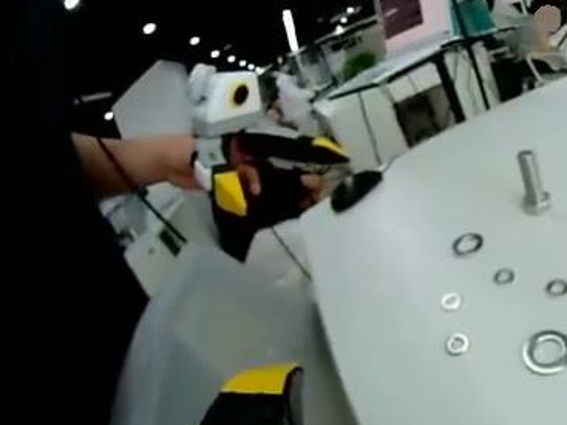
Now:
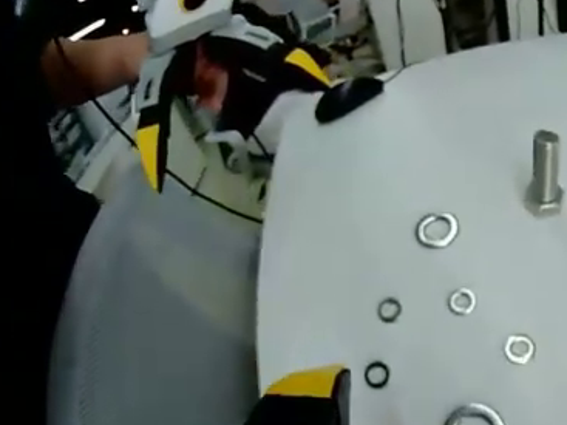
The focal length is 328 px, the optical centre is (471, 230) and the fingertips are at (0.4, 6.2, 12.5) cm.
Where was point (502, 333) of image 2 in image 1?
[542, 285]
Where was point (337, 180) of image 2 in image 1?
[372, 241]
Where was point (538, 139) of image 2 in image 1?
[521, 157]
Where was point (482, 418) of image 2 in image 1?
[550, 341]
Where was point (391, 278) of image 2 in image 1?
[445, 283]
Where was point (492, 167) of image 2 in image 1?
[490, 196]
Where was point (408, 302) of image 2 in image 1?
[463, 292]
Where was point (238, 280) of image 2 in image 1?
[306, 330]
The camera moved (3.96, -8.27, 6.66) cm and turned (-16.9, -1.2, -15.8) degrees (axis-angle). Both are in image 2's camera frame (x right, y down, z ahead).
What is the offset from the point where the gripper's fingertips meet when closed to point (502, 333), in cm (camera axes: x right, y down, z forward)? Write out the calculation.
In image 1: (542, 285)
Lens distortion: small
With the camera's turn undone = (542, 285) rotated by (16.9, 1.2, 15.8) degrees = (544, 207)
Disparity in y = 207 - 333 = -126 px
Pixels from centre = 207 - 230 = -23 px
Depth = (focal length * move down - pixels from centre * move ahead) / disparity = (328 * (-8.27) - (-23) * 6.66) / (-126) = (-2712.56 - (-153.18)) / (-126) = -2559.38 / (-126) = 20.3 cm
Right of the camera: about 2.0 cm
Down from the camera: about 6.6 cm
Offset = (right, down, depth) - fingertips = (2.0, 6.6, 20.3) - (0.4, 6.2, 12.5) = (1.6, 0.4, 7.8) cm
Would the fingertips close on that exact spot? no
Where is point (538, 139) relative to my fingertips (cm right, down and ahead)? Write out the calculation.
In image 1: (521, 157)
Lens distortion: small
With the camera's turn undone = (521, 157) rotated by (16.9, 1.2, 15.8) degrees = (569, 66)
Disparity in y = 66 - 139 = -73 px
Pixels from centre = 66 - 230 = -164 px
Depth = (focal length * move down - pixels from centre * move ahead) / disparity = (328 * (-8.27) - (-164) * 6.66) / (-73) = (-2712.56 - (-1092.24)) / (-73) = -1620.32 / (-73) = 22.2 cm
Right of the camera: about 4.7 cm
Down from the camera: about -6.4 cm
Offset = (right, down, depth) - fingertips = (4.7, -6.4, 22.2) - (0.4, 6.2, 12.5) = (4.3, -12.6, 9.7) cm
Would the fingertips close on that exact spot? no
